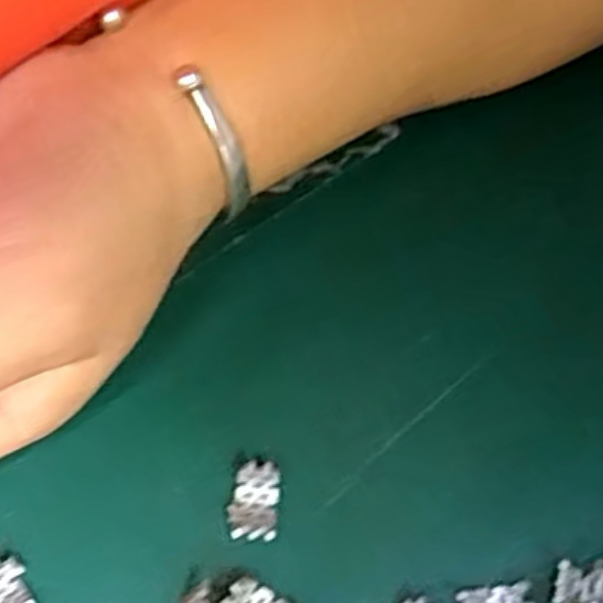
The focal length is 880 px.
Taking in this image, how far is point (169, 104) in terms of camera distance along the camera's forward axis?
0.19 m

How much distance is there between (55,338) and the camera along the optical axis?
16.6 centimetres

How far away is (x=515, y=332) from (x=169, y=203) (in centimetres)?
10.9

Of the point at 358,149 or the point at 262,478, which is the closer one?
the point at 262,478

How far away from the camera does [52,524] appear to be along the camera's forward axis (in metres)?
0.21

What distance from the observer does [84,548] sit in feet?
0.69

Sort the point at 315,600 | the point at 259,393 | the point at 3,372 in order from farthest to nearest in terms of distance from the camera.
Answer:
the point at 259,393, the point at 315,600, the point at 3,372

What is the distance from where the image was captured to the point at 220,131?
0.19 metres

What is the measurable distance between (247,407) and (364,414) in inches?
1.18

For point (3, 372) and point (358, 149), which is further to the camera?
point (358, 149)

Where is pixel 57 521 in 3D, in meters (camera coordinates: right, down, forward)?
(-0.058, 0.053, 0.210)

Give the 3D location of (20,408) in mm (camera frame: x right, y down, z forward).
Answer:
(-59, 23, 185)

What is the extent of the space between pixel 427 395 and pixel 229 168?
3.13 inches

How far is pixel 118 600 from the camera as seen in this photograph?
0.21 m

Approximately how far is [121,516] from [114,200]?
0.08 meters

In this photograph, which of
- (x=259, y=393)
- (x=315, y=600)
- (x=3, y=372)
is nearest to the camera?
(x=3, y=372)

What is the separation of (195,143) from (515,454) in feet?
0.37

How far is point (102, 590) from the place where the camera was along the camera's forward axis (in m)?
0.21

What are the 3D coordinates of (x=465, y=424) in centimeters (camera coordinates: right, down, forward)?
(4.2, 3.2, 22.8)

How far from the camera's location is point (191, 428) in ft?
0.72

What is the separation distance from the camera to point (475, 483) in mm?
223

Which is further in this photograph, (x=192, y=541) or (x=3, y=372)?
(x=192, y=541)

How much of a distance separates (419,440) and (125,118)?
0.11 m
